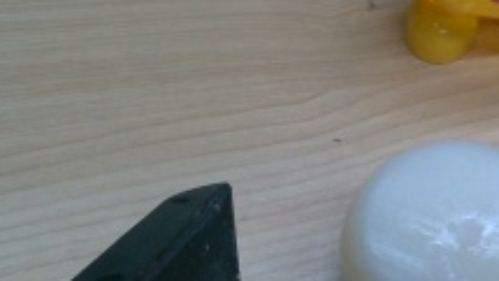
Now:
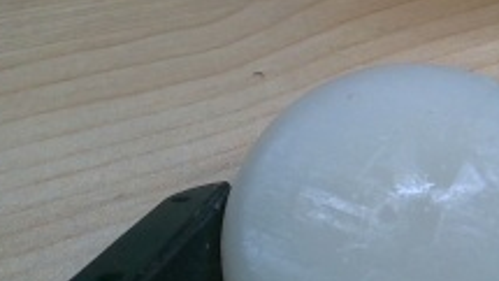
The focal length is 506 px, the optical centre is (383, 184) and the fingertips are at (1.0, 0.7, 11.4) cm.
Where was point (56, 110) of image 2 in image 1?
[195, 156]
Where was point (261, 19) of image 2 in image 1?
[337, 102]
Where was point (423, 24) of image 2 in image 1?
[451, 113]
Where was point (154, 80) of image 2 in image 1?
[263, 139]
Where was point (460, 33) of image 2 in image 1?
[477, 121]
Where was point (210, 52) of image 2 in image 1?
[301, 122]
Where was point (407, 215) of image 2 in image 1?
[463, 228]
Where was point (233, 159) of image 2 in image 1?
[322, 197]
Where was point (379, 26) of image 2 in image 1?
[421, 112]
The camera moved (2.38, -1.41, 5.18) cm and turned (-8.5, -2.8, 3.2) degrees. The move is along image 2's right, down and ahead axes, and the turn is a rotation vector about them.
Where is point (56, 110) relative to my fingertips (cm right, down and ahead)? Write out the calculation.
In image 1: (195, 156)
Lens distortion: small
Corrected for the turn = (195, 156) rotated by (8.5, 2.8, -3.2) degrees = (216, 91)
Shift in x = 216 - 56 = 160 px
Pixels from centre = 216 - 383 = -167 px
Depth = (focal length * move right - pixels from centre * move ahead) / shift = (506 * 2.38 - (-167) * 5.18) / 160 = (1204.28 - (-865.06)) / 160 = 2069.34 / 160 = 12.9 cm
Right of the camera = (x - centre x) * depth / focal length = (56 - 383) * 12.9 / 506 = -8.3 cm
Down from the camera = (y - centre y) * depth / focal length = (110 - 184) * 12.9 / 506 = -1.9 cm
From the fingertips = (right, down, depth) - fingertips = (-8.3, -1.9, 12.9) - (1.0, 0.7, 11.4) = (-9.3, -2.6, 1.5) cm
Between the fingers? no
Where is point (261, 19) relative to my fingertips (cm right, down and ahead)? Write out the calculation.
In image 1: (337, 102)
Lens distortion: small
Corrected for the turn = (337, 102) rotated by (8.5, 2.8, -3.2) degrees = (354, 25)
Shift in x = 354 - 261 = 93 px
Pixels from centre = 354 - 383 = -29 px
Depth = (focal length * move right - pixels from centre * move ahead) / shift = (506 * 2.38 - (-29) * 5.18) / 93 = (1204.28 - (-150.22)) / 93 = 1354.5 / 93 = 14.6 cm
Right of the camera = (x - centre x) * depth / focal length = (261 - 383) * 14.6 / 506 = -3.5 cm
Down from the camera = (y - centre y) * depth / focal length = (19 - 184) * 14.6 / 506 = -4.8 cm
From the fingertips = (right, down, depth) - fingertips = (-3.5, -4.8, 14.6) - (1.0, 0.7, 11.4) = (-4.5, -5.5, 3.2) cm
Between the fingers? no
